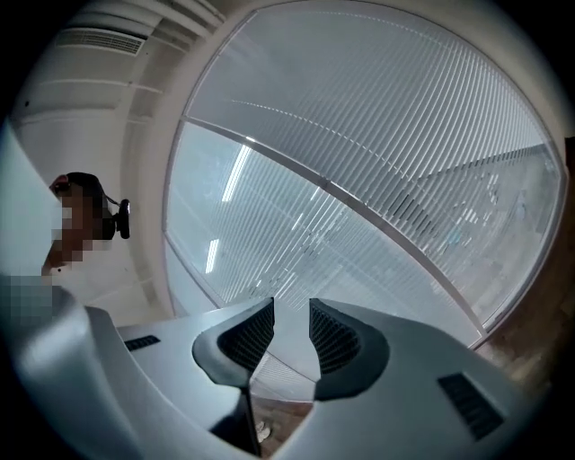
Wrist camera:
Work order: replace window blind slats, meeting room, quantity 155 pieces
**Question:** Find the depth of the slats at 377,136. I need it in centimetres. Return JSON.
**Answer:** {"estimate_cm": 31.1}

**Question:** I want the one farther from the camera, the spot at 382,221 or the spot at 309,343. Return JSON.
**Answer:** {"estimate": "spot at 309,343"}

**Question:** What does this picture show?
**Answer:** A fisheye view past a gripper with two open jaws shows large window-like panels with blinds, and a person with a blurred face wearing dark headgear at the left.

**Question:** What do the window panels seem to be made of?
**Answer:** Glass, or a similar clear material

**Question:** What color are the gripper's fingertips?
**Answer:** Black

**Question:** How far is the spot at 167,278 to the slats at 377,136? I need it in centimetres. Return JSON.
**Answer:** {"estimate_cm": 244.1}

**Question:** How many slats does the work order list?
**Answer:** The work order lists 155 pieces.

